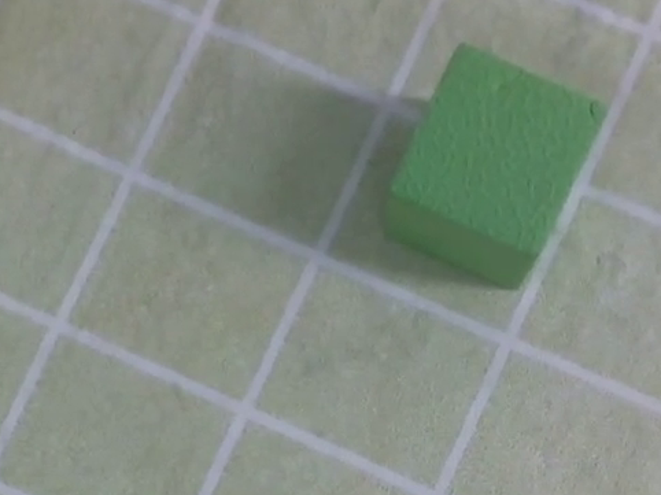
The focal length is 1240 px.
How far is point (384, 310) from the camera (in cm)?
29.6
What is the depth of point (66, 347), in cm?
29.8
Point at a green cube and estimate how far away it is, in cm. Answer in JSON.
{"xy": [498, 152], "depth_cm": 26.2}
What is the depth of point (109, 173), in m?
0.303
